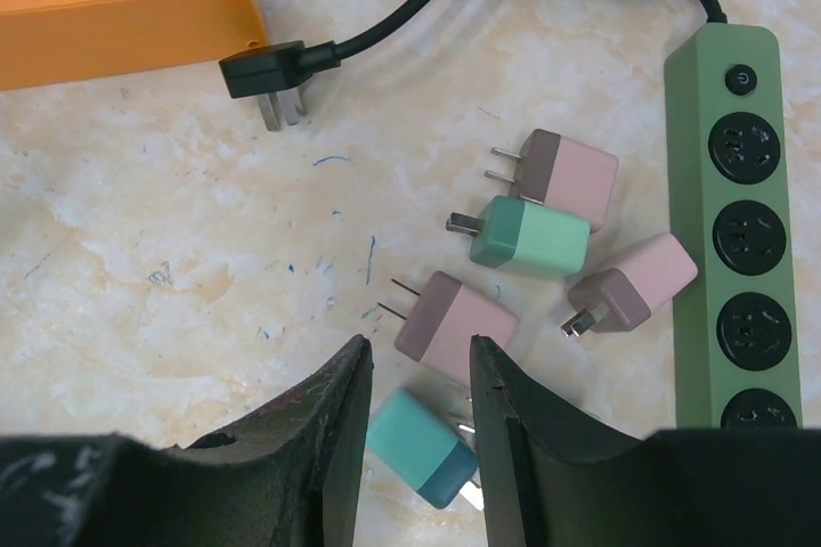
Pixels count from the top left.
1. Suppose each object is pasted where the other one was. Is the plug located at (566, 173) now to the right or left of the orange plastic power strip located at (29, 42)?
left
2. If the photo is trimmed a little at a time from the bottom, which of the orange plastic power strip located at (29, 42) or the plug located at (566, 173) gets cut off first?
the plug
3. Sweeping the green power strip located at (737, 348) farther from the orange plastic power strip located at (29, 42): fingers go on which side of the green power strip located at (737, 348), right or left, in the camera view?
left
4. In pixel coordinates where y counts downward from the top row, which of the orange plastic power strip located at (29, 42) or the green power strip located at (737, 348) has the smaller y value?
the orange plastic power strip
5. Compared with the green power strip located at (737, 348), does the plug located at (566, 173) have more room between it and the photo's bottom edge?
yes
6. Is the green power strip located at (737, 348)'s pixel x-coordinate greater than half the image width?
yes
